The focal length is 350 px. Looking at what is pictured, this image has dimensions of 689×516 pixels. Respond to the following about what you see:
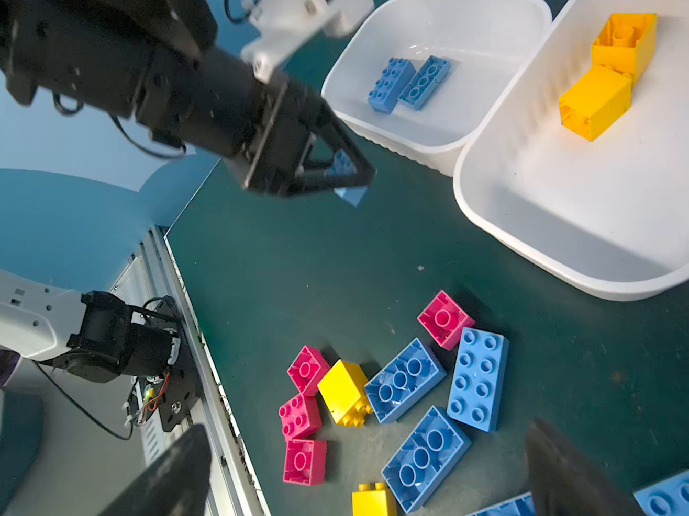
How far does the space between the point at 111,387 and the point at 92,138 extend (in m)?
0.391

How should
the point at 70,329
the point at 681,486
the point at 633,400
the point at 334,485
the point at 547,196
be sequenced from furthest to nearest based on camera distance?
the point at 70,329, the point at 334,485, the point at 547,196, the point at 633,400, the point at 681,486

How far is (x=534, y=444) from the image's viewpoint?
90mm

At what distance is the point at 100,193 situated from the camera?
2.168ft

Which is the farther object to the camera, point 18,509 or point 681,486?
point 18,509

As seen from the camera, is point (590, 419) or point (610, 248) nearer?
point (590, 419)

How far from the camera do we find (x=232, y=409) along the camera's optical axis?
1.398 ft

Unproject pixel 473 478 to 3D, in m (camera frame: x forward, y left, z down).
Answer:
(0.259, -0.094, 0.149)

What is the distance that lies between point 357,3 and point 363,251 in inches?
9.03

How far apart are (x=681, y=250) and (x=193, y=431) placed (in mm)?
299

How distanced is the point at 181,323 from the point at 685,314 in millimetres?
569

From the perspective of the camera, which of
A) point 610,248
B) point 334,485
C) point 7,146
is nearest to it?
point 610,248

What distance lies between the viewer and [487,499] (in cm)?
24.9

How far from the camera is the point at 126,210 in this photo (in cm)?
69.8

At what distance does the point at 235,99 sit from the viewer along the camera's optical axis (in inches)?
7.69

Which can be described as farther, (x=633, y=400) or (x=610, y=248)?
(x=610, y=248)

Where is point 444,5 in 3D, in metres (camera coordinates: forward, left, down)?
(0.375, -0.111, -0.264)

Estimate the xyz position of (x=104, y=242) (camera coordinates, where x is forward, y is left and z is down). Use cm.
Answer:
(71.1, 46.9, -3.0)

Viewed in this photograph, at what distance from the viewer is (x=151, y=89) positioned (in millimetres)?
179

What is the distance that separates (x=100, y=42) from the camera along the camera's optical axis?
0.163 metres

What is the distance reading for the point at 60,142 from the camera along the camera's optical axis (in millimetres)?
592

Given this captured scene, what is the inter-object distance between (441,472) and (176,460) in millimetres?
223

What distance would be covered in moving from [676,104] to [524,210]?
130 mm
